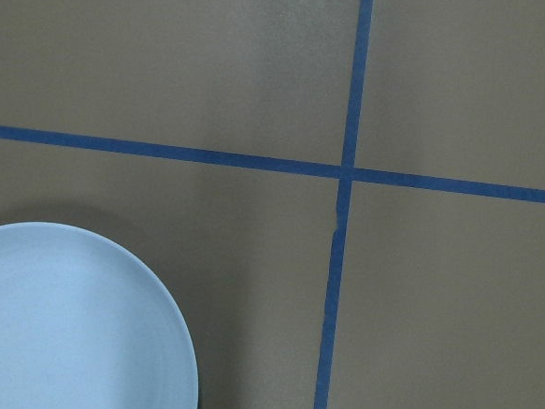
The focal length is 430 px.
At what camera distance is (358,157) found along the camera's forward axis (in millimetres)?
328

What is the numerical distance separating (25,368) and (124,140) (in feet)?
0.599

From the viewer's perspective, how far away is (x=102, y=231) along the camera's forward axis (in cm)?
33.1

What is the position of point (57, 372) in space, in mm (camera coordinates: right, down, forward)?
(-158, 123, 324)

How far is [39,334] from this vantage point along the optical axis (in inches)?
12.77

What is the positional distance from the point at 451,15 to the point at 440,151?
10.7cm

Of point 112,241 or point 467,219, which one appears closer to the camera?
point 112,241

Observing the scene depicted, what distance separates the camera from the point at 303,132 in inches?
12.95

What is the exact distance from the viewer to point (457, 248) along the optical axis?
12.84 inches

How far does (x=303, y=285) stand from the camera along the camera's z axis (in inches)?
12.85

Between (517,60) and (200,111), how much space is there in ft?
0.815

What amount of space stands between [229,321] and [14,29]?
27.8 cm

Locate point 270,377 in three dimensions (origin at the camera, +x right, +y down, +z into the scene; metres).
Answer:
(-0.001, 0.129, 0.326)

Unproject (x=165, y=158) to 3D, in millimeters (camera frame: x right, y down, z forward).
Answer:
(-81, -35, 330)

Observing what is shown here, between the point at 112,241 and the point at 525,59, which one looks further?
the point at 525,59

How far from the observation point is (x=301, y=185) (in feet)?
1.076

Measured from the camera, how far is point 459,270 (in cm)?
32.6

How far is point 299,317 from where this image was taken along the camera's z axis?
0.326 m

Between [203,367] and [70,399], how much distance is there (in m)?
0.099

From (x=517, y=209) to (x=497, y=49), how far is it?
4.91 inches

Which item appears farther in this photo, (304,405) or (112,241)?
(304,405)
